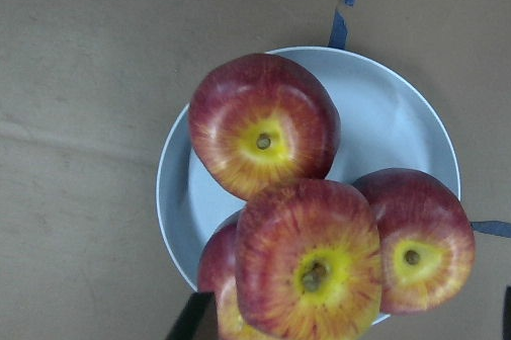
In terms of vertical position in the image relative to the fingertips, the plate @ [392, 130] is further up.
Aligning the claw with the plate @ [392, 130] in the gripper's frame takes 1.2 inches right and 1.8 inches up.
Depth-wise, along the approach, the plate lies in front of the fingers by 5.4 inches.
